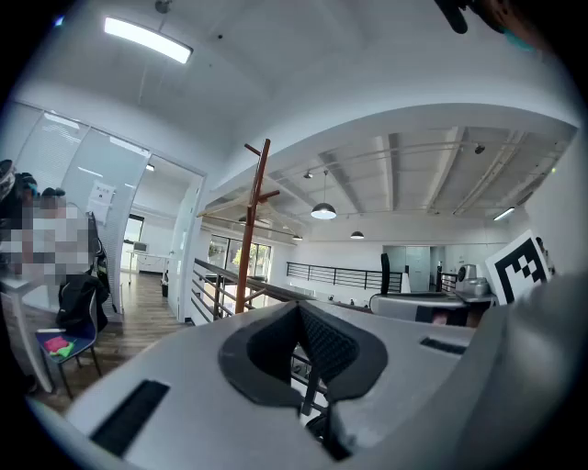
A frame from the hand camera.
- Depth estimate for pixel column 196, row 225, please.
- 75.0 inches
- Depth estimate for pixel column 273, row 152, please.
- 49.7 inches
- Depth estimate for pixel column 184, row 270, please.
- 68.6 inches
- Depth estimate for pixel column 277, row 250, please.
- 273.5 inches
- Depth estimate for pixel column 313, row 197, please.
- 189.9 inches
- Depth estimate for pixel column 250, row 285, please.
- 43.4 inches
